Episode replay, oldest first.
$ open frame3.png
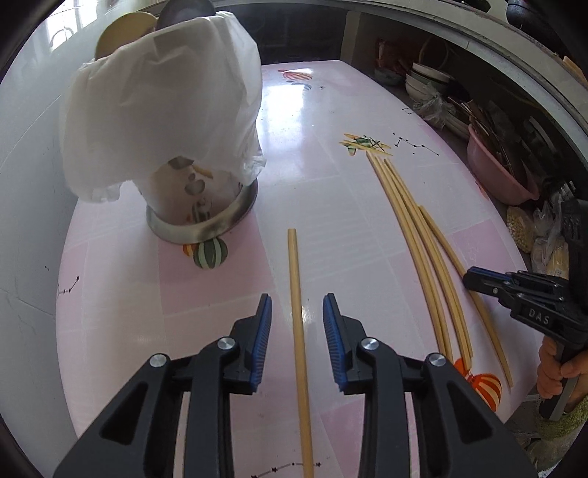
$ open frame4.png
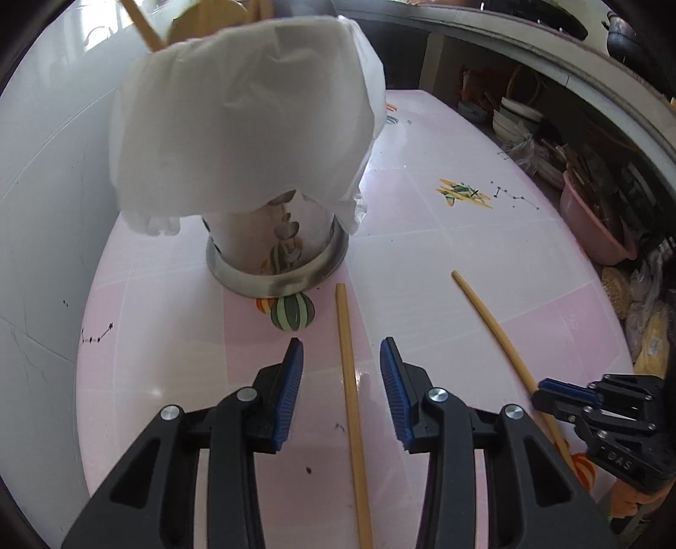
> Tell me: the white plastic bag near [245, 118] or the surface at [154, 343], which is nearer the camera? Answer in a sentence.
The white plastic bag near [245, 118] is nearer the lens.
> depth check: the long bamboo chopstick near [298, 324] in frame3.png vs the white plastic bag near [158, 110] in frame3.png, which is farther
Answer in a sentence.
The long bamboo chopstick is more distant.
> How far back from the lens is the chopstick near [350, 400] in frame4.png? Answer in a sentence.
Its depth is about 0.146 metres.
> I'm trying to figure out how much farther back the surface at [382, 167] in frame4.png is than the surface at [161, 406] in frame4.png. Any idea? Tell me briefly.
0.138 metres.
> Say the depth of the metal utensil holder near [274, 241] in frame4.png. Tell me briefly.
0.150 metres or so.
